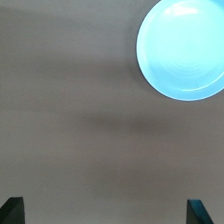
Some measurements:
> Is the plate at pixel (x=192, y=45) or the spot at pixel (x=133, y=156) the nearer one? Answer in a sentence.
The plate at pixel (x=192, y=45) is nearer.
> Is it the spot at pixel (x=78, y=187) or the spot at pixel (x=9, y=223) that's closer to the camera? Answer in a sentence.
The nearer one is the spot at pixel (x=9, y=223).
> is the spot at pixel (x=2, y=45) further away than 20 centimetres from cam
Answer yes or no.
yes
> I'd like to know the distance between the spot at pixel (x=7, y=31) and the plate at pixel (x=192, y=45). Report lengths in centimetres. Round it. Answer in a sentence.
It's about 32 centimetres.
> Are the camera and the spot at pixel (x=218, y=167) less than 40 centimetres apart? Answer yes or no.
no
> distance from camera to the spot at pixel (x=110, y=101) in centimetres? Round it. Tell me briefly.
Looks like 52 centimetres.
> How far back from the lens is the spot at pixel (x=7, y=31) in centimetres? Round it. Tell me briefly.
Somewhere near 49 centimetres.
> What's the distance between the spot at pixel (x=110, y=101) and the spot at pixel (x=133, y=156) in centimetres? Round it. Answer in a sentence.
I'd say 12 centimetres.
